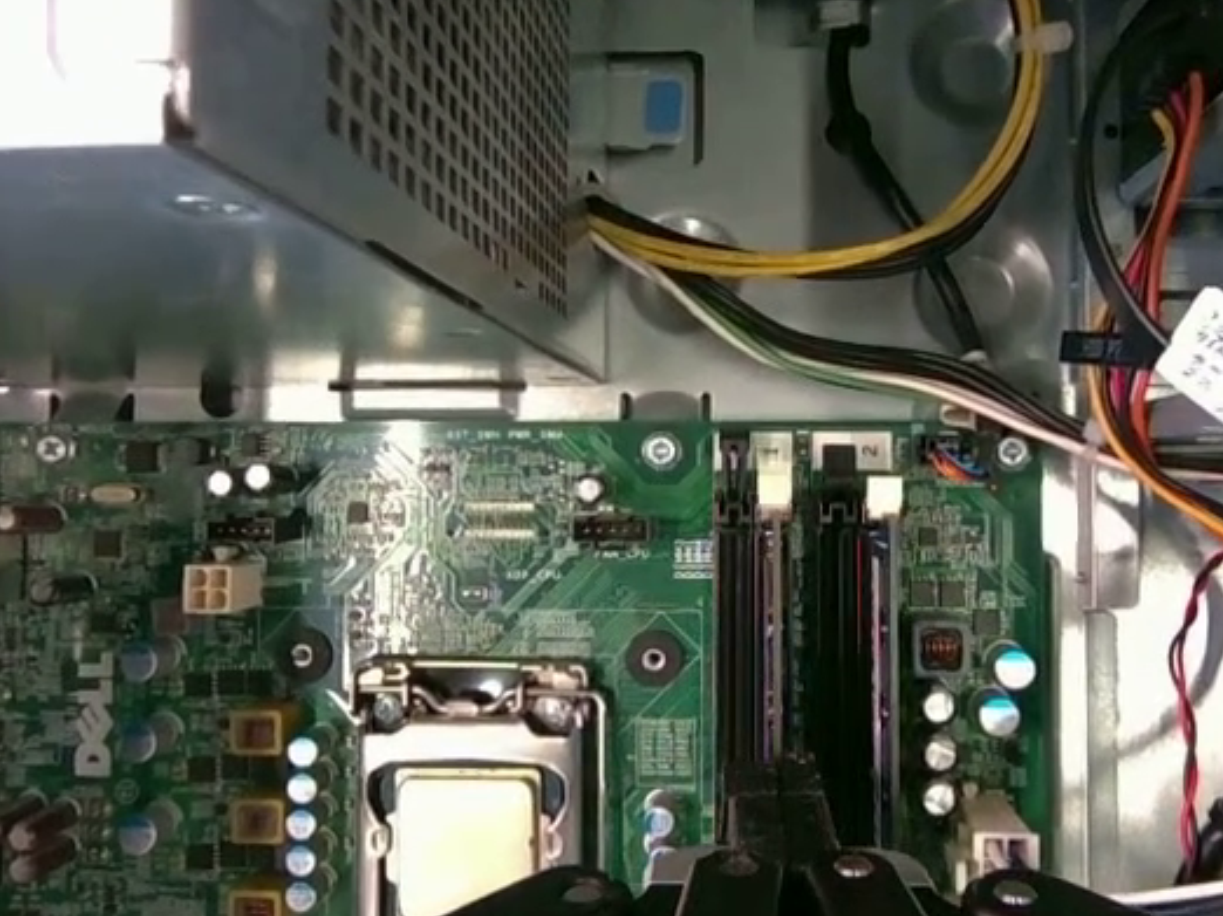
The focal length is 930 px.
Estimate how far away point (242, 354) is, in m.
0.16
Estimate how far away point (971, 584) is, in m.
0.19
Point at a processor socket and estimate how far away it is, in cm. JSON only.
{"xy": [483, 755], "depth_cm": 18.8}
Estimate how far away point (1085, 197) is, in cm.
13.0
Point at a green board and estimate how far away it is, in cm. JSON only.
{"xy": [432, 551], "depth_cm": 19.6}
